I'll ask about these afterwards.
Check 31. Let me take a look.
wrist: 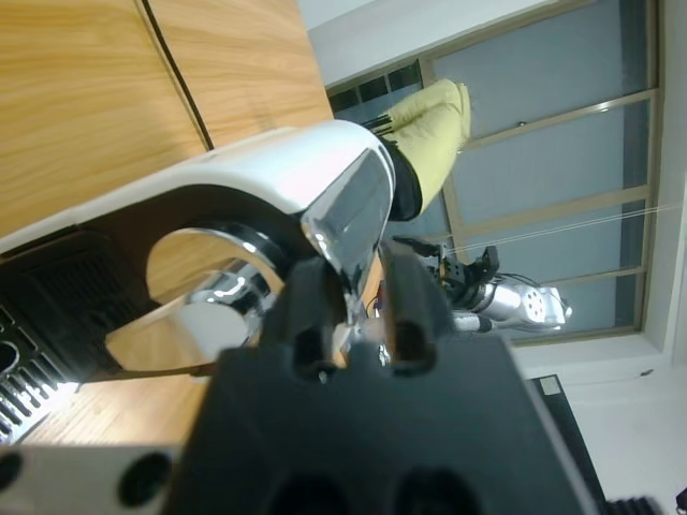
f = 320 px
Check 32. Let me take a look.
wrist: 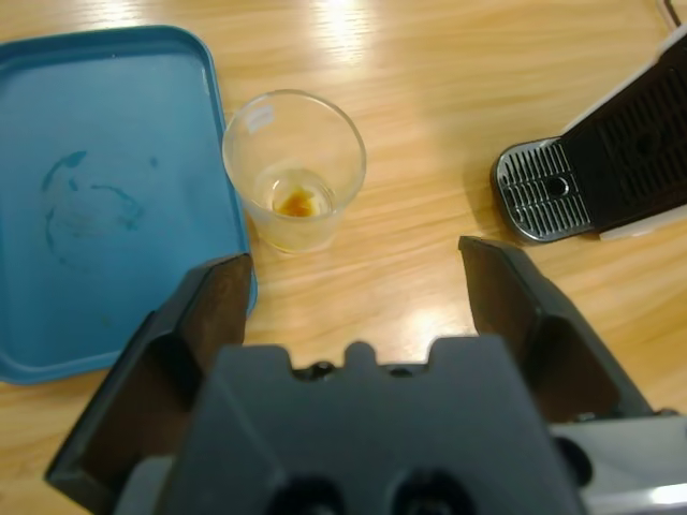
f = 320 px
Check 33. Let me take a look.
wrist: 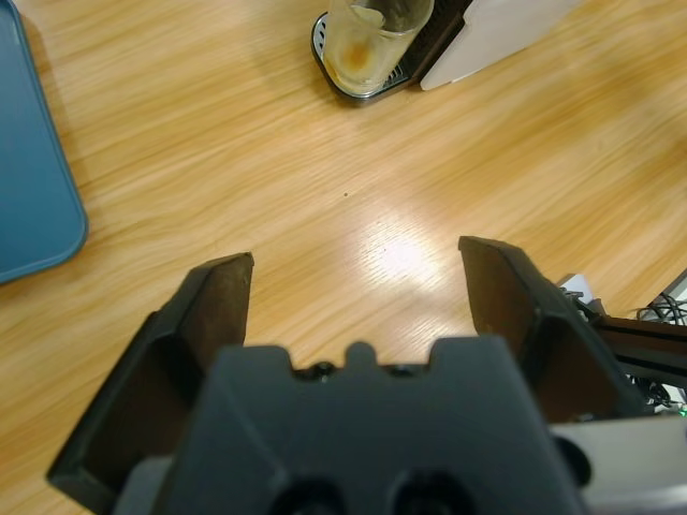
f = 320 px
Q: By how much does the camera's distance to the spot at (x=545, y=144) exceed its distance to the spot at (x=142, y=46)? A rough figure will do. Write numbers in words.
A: four inches
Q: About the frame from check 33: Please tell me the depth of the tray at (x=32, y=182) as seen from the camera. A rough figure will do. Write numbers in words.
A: ten inches
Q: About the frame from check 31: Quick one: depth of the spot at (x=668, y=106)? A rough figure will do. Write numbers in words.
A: sixty-five inches
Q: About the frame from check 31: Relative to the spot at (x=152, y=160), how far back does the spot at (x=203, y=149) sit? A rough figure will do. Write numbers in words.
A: three inches
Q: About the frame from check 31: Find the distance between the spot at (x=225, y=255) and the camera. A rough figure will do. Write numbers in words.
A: four inches
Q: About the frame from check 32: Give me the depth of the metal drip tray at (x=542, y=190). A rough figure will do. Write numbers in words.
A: ten inches
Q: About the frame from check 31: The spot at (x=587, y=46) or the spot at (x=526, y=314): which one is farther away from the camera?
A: the spot at (x=587, y=46)
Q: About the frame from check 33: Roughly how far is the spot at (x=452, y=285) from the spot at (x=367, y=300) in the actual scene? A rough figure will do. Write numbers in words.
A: four inches
